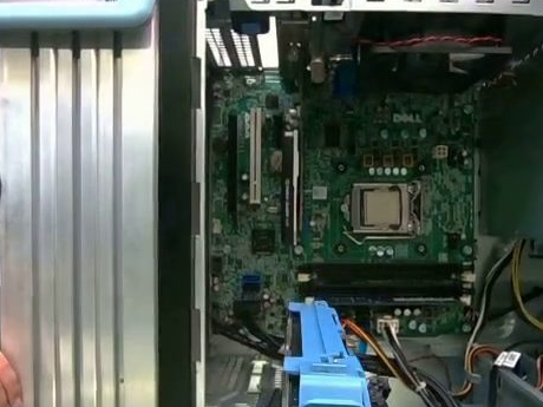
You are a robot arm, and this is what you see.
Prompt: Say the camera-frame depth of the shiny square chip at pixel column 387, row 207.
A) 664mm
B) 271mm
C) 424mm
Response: C

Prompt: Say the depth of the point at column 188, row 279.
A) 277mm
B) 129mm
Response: A

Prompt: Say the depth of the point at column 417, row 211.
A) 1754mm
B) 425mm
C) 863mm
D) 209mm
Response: B

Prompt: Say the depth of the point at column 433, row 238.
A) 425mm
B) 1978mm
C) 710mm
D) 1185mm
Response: A

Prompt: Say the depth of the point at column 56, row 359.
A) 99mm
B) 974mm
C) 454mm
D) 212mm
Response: C

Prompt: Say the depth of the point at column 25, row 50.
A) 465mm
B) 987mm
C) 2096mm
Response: A

